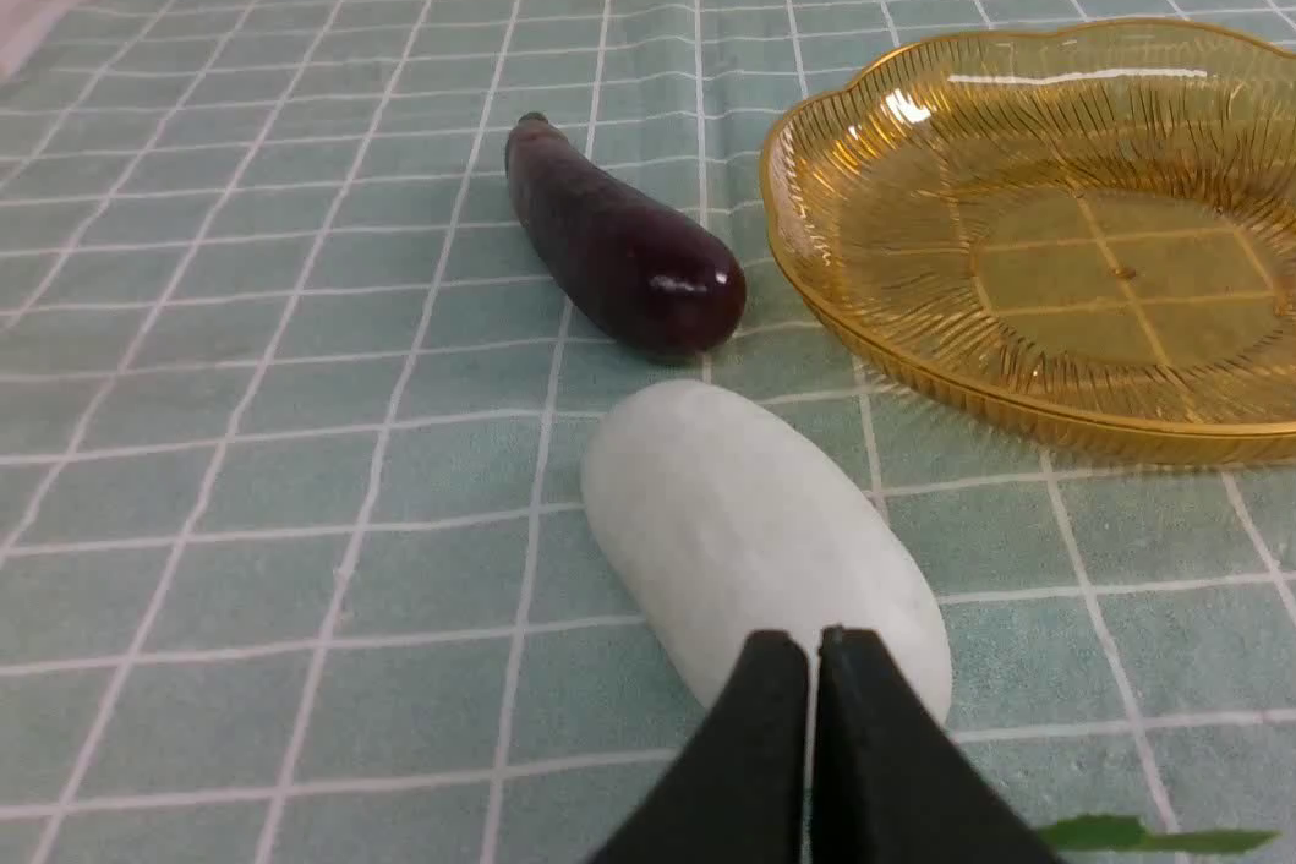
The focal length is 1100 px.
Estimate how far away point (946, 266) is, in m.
0.387
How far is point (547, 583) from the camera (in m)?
0.285
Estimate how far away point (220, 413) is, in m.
0.341
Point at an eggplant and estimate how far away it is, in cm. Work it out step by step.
Pixel: (619, 241)
Endpoints: (573, 301), (646, 196)
Span in pixels = sqrt((646 - 573)^2 + (301 - 196)^2) = 128 px
True span: about 4.0 cm
Depth = focal length * true span / span in pixels = 1100 * 4.0 / 128 = 34.4 cm
